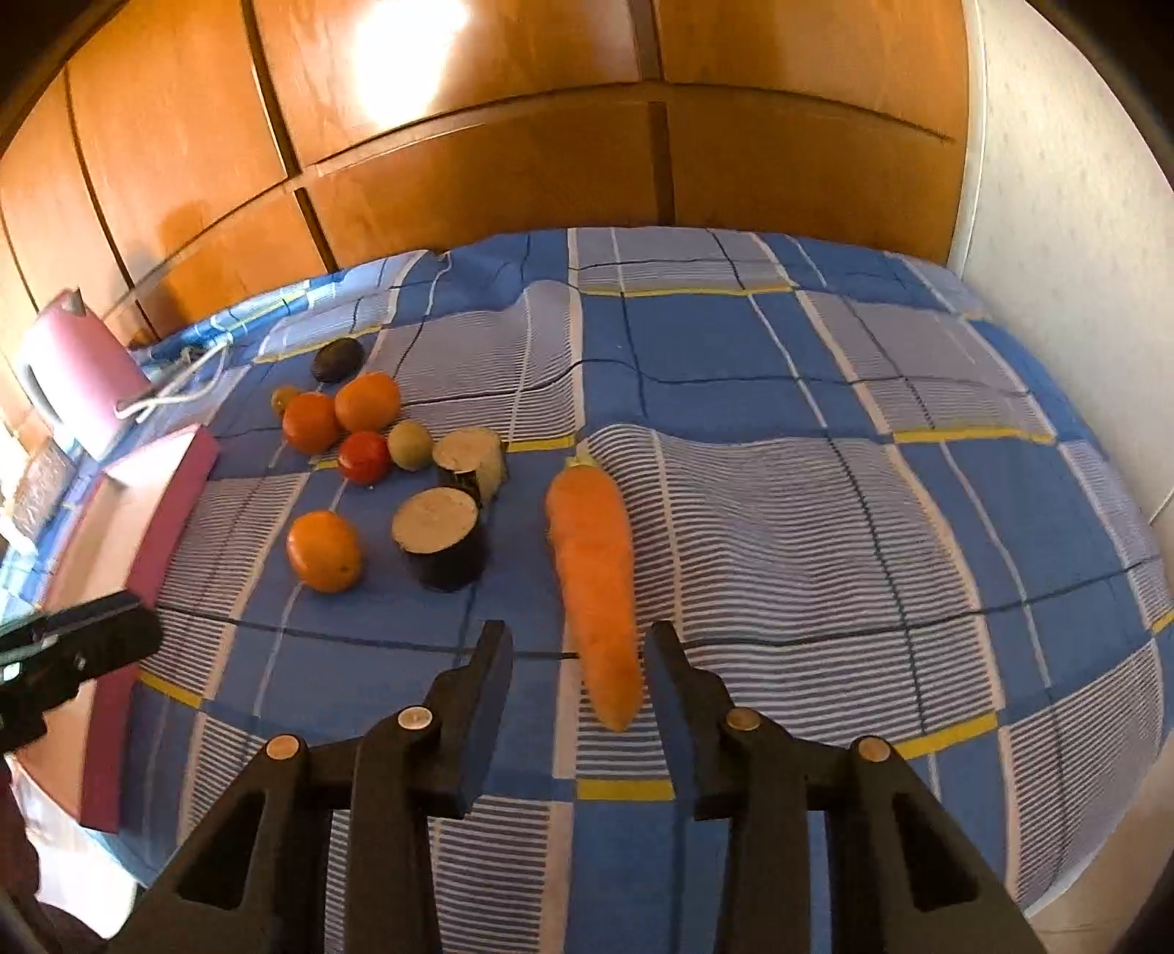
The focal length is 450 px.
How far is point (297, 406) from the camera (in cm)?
23.5
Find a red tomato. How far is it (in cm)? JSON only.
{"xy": [365, 461], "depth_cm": 21.5}
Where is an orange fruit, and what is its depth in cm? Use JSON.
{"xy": [323, 551], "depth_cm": 16.7}
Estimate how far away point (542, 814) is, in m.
0.120
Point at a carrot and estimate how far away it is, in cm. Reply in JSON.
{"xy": [585, 501], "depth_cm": 16.7}
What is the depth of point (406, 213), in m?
0.388
